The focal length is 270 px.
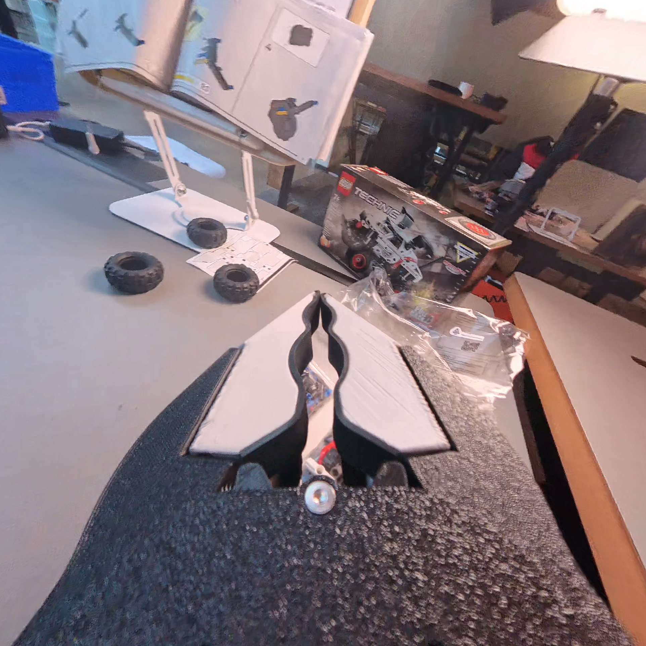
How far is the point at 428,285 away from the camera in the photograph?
382mm

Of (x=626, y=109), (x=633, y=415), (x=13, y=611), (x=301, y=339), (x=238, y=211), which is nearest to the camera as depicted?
(x=301, y=339)

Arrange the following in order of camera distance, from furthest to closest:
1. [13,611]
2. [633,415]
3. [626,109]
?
1. [626,109]
2. [633,415]
3. [13,611]

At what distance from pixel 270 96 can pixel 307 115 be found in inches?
1.69

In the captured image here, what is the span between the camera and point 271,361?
0.090 metres

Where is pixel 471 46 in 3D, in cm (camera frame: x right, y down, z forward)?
(126.8, -236.5, 233.2)

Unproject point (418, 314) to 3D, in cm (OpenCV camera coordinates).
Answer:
(14.2, -1.1, 40.6)

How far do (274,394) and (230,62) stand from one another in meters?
0.363

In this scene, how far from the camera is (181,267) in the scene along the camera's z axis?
1.179 ft

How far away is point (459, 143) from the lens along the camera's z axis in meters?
1.528

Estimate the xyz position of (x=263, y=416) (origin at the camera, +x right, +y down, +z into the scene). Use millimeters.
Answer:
(-16, 25, 72)

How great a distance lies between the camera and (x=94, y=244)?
34.4cm

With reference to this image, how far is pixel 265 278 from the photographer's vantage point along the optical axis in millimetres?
389

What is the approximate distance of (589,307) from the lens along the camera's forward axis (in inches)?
19.69

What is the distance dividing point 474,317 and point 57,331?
0.447 metres

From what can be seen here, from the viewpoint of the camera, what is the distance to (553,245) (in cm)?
138.6

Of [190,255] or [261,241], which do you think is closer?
[190,255]

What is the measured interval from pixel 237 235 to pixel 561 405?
0.480 metres

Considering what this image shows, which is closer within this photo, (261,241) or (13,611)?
(13,611)

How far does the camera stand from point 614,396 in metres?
0.310

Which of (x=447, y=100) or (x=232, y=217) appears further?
(x=447, y=100)

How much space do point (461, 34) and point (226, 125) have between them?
10.753ft

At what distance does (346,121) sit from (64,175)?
12.732ft
